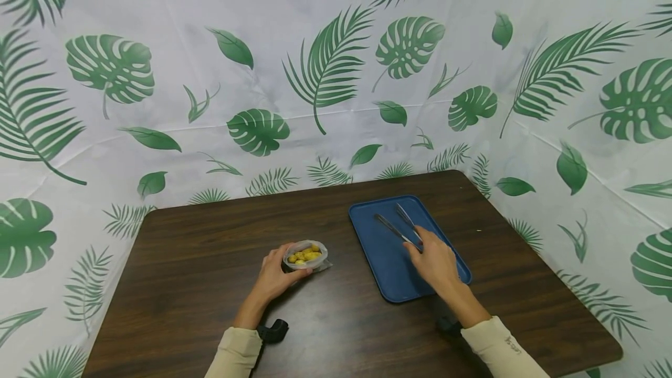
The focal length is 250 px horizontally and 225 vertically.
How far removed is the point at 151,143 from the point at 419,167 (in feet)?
2.519

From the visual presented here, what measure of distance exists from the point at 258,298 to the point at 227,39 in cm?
55.6

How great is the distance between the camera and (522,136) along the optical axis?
611 millimetres

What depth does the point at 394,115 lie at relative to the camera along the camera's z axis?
68.4cm

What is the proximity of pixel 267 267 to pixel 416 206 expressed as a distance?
444mm

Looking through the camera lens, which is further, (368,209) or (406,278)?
(368,209)

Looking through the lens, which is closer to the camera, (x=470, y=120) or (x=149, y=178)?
(x=149, y=178)

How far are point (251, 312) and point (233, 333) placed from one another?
4.4 centimetres

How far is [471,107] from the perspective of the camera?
72.5cm

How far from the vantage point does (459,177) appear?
866 millimetres

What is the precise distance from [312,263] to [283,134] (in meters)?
0.362

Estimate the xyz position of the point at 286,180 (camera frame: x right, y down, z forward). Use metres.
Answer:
(-0.142, -0.032, 0.767)

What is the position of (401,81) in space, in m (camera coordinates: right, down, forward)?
(0.169, -0.294, 0.617)

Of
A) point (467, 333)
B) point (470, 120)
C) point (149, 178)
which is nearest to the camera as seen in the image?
point (467, 333)

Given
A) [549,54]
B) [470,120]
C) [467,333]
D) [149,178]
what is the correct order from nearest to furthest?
[467,333], [549,54], [149,178], [470,120]

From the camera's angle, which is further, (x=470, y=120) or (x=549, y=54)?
(x=470, y=120)

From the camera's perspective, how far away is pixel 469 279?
0.575m

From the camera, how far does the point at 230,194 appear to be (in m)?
0.759

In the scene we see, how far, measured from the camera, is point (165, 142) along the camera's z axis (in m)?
0.600

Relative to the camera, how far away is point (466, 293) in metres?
0.453

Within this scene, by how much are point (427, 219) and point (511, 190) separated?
0.243 metres

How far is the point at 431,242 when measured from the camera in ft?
1.668

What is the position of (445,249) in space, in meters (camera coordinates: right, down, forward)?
(0.227, 0.133, 0.504)
